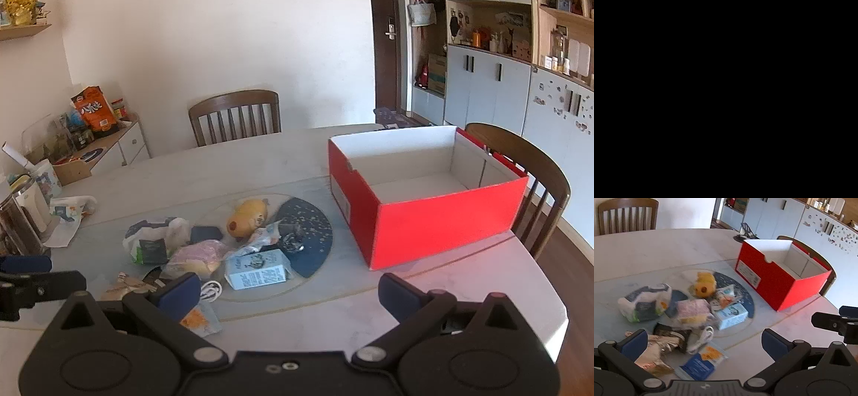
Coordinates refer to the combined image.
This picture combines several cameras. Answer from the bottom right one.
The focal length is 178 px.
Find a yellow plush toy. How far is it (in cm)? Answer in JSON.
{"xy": [704, 284], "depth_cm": 40.6}
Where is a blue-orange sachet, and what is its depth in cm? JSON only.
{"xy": [701, 364], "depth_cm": 27.9}
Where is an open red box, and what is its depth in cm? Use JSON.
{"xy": [780, 275], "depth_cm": 41.3}
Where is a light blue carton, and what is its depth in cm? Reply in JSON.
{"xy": [731, 315], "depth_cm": 36.0}
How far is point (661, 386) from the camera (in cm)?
5.8
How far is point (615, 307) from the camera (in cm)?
35.3
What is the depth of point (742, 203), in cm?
268.1
